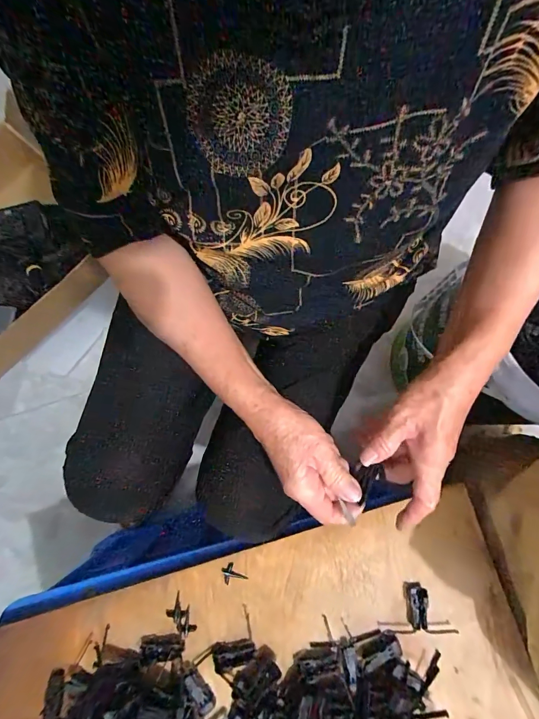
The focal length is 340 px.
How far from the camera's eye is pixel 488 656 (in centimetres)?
39.7

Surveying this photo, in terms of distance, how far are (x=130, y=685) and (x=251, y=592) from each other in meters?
0.16

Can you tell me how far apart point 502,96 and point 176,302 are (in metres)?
0.26

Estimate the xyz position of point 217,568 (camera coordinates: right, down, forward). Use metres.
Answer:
(-0.065, 0.255, 0.403)

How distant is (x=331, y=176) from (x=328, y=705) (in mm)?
518

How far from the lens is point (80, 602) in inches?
15.22

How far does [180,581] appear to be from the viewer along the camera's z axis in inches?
15.67

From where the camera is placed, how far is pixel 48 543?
67.0cm

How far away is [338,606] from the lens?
15.74 inches

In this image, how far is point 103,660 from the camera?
1.195 feet

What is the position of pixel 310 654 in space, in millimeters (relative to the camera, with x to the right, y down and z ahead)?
(46, 346, 386)

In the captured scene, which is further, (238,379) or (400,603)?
(400,603)

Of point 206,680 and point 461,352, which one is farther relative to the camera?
point 206,680

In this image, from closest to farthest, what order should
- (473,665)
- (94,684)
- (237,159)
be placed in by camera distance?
(237,159), (94,684), (473,665)

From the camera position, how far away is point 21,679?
1.185 ft

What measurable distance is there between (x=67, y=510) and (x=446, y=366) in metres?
0.79

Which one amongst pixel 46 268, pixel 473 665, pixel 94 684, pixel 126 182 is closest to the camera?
pixel 126 182

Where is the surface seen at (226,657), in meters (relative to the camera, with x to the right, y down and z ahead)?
(-0.051, 0.345, 0.377)

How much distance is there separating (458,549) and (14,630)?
54.0 centimetres

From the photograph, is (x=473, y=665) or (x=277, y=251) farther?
(x=473, y=665)

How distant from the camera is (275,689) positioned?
36.5cm

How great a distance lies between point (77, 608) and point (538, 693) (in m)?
0.55

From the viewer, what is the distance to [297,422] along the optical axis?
0.972 feet
